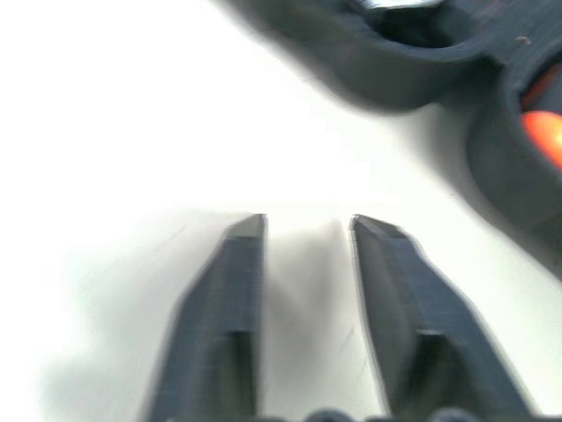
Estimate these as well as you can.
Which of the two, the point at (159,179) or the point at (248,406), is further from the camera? The point at (159,179)
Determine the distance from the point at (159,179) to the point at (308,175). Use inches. 1.9 inches
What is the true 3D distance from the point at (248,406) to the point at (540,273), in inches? 4.1 inches
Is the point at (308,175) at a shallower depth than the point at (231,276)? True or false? False
